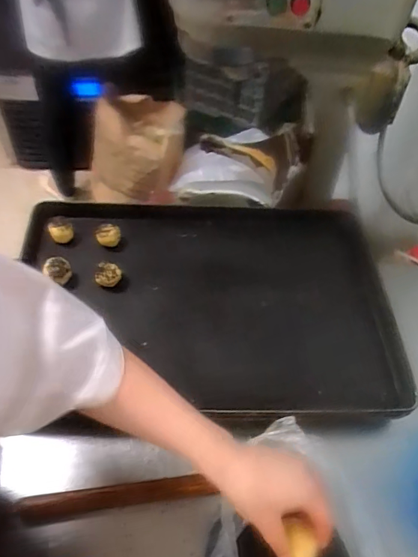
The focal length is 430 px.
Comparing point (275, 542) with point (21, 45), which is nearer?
point (275, 542)

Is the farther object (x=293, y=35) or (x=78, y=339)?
(x=293, y=35)

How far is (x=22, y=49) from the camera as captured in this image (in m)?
1.359

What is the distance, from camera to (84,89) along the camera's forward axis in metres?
1.503

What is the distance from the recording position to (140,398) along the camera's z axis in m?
0.349

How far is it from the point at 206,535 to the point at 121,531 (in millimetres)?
108

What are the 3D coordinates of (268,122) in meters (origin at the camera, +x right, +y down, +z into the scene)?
(0.206, -0.533, 1.570)

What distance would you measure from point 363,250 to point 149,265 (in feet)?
1.196

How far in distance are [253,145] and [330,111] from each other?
0.962ft

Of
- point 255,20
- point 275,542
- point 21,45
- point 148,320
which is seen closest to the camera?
point 275,542

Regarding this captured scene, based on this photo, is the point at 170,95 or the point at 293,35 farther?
the point at 170,95

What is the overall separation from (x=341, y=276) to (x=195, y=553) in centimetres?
47.5

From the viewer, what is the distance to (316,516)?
1.258ft

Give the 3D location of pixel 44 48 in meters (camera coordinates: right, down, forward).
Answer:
(-0.496, -0.681, 1.355)

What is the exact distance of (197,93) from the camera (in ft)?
4.921

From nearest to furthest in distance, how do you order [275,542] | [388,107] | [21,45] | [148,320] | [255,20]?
[275,542] → [148,320] → [255,20] → [388,107] → [21,45]

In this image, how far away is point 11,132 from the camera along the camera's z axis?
1753 millimetres

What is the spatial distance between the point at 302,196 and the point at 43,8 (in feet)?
2.862

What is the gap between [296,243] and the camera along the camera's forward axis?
76.0cm

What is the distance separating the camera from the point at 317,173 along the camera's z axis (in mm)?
1044

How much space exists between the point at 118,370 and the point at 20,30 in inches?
51.27

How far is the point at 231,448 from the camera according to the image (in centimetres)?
37.1

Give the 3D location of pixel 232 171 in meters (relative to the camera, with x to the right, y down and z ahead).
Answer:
(0.068, -0.316, 1.348)
